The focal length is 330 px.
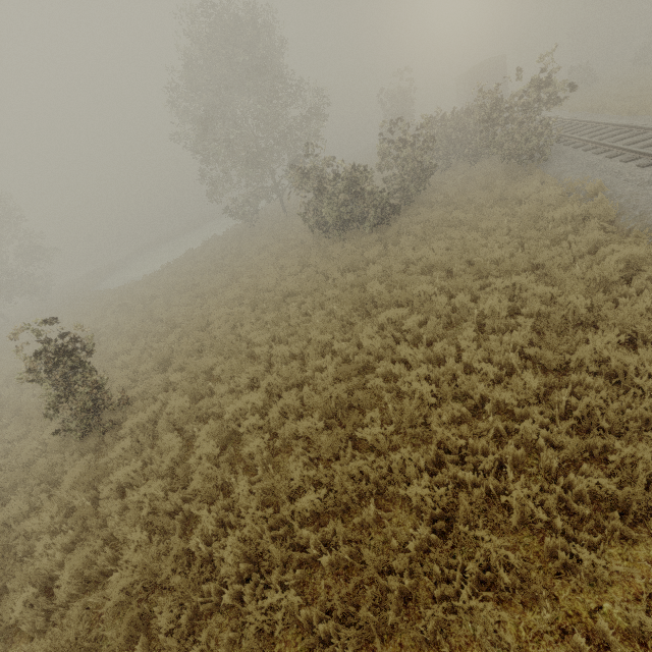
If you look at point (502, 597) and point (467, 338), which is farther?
point (467, 338)

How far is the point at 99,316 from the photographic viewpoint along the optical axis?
20391 millimetres

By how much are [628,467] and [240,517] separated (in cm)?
572

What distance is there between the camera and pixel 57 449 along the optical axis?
9.07m

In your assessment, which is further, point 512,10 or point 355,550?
point 512,10

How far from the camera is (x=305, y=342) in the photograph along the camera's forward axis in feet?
30.6

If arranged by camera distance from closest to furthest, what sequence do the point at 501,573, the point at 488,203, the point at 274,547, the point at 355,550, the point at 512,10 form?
the point at 501,573
the point at 355,550
the point at 274,547
the point at 488,203
the point at 512,10

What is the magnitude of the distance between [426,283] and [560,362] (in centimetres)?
478

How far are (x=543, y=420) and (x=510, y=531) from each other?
1761 mm

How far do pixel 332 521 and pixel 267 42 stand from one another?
27.6 metres

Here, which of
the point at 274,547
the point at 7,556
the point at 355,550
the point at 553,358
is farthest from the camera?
the point at 7,556

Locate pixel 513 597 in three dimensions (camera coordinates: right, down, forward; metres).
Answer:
(2.09, 3.02, 3.63)

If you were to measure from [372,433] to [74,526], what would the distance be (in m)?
5.94

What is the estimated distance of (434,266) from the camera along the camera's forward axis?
33.6 ft

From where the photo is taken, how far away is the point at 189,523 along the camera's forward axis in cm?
597

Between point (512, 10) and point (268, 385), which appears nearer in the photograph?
point (268, 385)

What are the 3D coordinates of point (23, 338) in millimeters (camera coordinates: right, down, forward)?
(-23193, 978, 25031)

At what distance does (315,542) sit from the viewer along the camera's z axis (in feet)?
15.2

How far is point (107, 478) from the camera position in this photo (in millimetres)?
7199

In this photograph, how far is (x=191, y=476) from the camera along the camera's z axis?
6.34 m

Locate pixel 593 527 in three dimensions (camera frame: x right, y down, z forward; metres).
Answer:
(3.19, 2.40, 3.89)

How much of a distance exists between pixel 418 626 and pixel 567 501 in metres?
2.35
